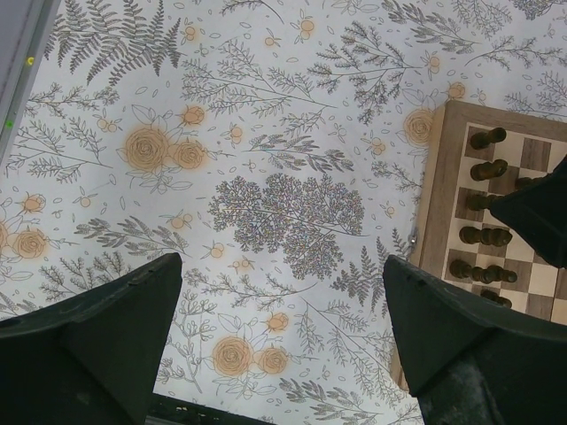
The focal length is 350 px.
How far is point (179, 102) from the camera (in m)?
0.338
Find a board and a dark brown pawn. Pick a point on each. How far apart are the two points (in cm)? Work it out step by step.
Board: at (534, 146), depth ≈ 34.4 cm
Dark brown pawn: at (481, 141), depth ≈ 32.7 cm
Difference across the image ≈ 6.3 cm
Depth difference = 34.4 - 32.7 = 1.7 cm
Total distance = sqrt(difference across the image^2 + depth difference^2) = sqrt(6.3^2 + 1.7^2) = 6.5 cm
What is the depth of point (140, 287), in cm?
10.6
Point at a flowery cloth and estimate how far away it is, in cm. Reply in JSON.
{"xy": [243, 136], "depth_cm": 34.3}
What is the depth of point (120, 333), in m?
0.094
